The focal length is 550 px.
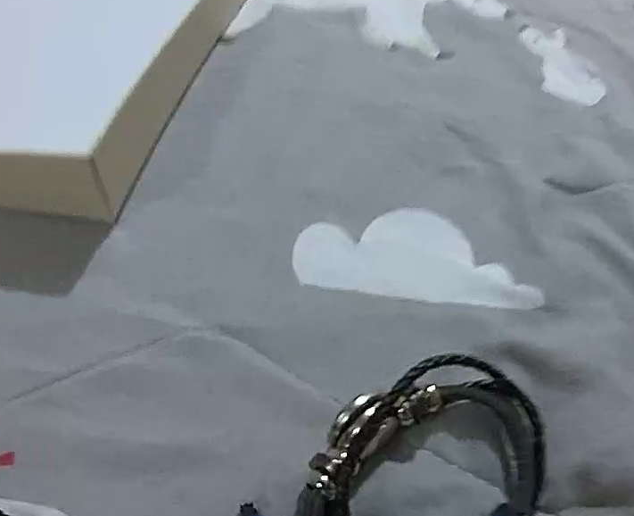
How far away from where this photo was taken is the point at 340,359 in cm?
16.0

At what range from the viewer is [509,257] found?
0.600 ft

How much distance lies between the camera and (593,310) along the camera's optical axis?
17.3 centimetres

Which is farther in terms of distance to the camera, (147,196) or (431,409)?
(147,196)

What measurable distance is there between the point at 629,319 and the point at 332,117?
136 mm

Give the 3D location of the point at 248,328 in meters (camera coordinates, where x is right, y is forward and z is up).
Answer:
(-0.021, 0.165, -0.021)

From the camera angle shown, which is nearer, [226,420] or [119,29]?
[226,420]

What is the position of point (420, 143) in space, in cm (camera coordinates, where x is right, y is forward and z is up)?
(3.9, 21.0, 4.6)

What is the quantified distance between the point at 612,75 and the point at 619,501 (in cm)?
21.4

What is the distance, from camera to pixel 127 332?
16.2 cm

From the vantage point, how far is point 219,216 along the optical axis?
18.7 cm

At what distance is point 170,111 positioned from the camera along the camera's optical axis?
0.21 metres

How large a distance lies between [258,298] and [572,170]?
136mm

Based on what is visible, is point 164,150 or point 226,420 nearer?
point 226,420

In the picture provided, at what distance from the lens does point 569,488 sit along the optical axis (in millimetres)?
139

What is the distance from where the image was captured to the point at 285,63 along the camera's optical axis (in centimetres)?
23.4

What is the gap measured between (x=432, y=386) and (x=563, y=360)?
0.164ft

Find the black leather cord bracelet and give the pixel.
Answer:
[426,475]
